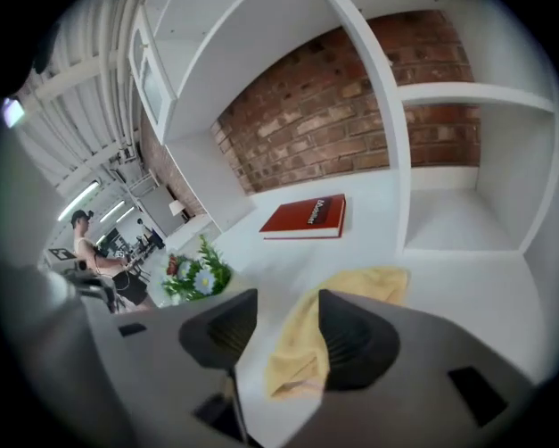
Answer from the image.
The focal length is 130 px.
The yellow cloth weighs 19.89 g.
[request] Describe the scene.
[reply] A gripper's dark fingertips reach toward a white shelf unit with a brick wall behind it, where a red book and a crumpled yellow cloth lie. To the left are flowers with green leaves and, farther back, a person in a cap in a large room with strip lights. The view is a wide, distorted one with dark corners.
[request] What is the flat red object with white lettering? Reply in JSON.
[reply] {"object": "book"}
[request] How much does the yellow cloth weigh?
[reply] 19.89 g
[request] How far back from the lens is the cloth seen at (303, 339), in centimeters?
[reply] 16.8cm
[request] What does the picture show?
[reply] A gripper in front of a white shelf holding a red book and a yellow cloth, with flowers and people off to the left.
